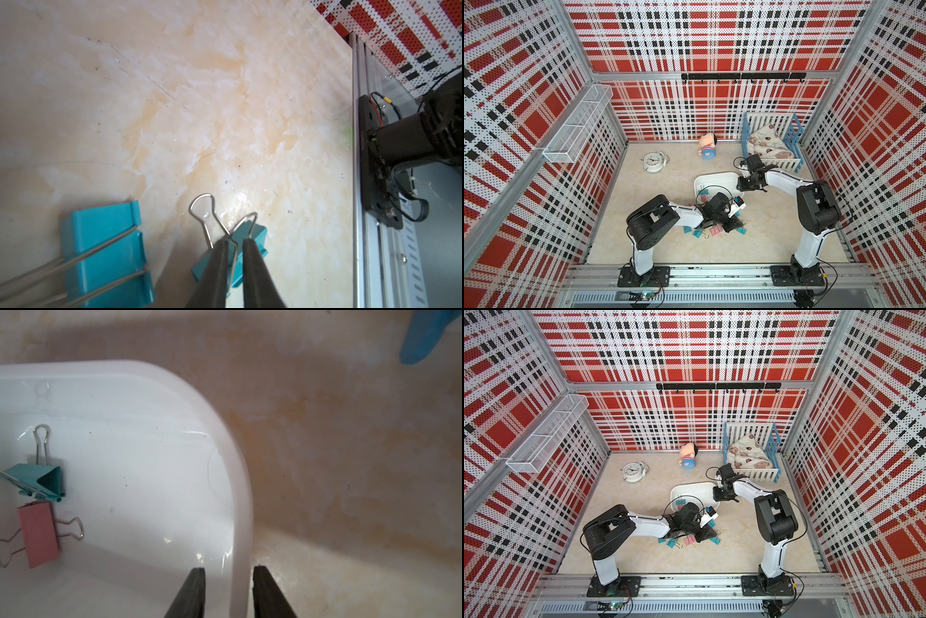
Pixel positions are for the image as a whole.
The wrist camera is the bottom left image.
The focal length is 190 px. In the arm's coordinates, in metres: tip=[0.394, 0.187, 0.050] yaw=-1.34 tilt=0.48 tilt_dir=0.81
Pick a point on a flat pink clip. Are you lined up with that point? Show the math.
Flat pink clip: pixel (38, 535)
Where the gripper would land: (241, 548)
Error right in the image ≈ -0.184 m
Error up in the image ≈ -0.006 m (as if seen from straight overhead; perspective puts the point's pixel above the landing spot)
Image right, in the arm's axes = (cos(yaw), sin(yaw)) = (cos(-1.34), sin(-1.34)) = (0.229, -0.973)
Image up, in the arm's axes = (-sin(yaw), cos(yaw)) = (0.973, 0.229)
Move = error right × image right + error up × image up = -0.184 × (0.229, -0.973) + (-0.006) × (0.973, 0.229) = (-0.048, 0.178) m
New position = tip + move = (0.394, 0.187) + (-0.048, 0.178) = (0.346, 0.365) m
Distance to move = √((-0.048)² + 0.178²) = 0.184 m
Lined up (within 0.02 m)? 0.184 ≥ 0.02, so no
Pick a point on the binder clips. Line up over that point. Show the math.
Binder clips: pixel (41, 481)
Where the gripper would land: (241, 548)
Error right in the image ≈ -0.172 m
Error up in the image ≈ 0.040 m
Image right, in the arm's axes = (cos(yaw), sin(yaw)) = (cos(-1.34), sin(-1.34)) = (0.229, -0.973)
Image up, in the arm's axes = (-sin(yaw), cos(yaw)) = (0.973, 0.229)
Move = error right × image right + error up × image up = -0.172 × (0.229, -0.973) + 0.040 × (0.973, 0.229) = (0.000, 0.177) m
New position = tip + move = (0.394, 0.187) + (0.000, 0.177) = (0.394, 0.364) m
Distance to move = √(0.000² + 0.177²) = 0.177 m
Lined up before moving (within 0.02 m)? 0.177 ≥ 0.02, so no
